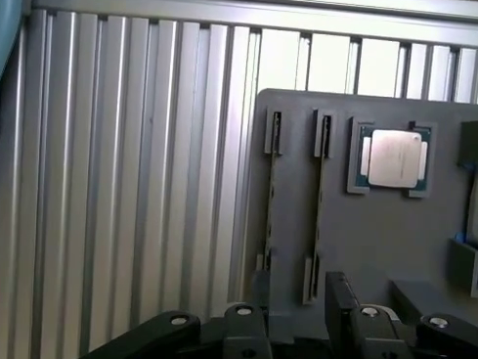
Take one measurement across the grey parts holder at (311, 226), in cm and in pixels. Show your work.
Physical size ≈ 17.2 cm
Edge pixels: (248, 213), (464, 228)
Size in the image = sqrt((464 - 248)^2 + (228 - 213)^2) = 217 px
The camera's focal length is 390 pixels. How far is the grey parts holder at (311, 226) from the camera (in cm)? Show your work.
Distance = focal length * physical size / size in the image = 390 * 17.2 / 217 = 30.9 cm
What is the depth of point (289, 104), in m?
0.298
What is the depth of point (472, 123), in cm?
28.3
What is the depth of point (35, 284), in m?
0.314
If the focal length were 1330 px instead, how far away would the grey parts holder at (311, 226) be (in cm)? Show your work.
Distance = focal length * physical size / size in the image = 1330 * 17.2 / 217 = 105.4 cm
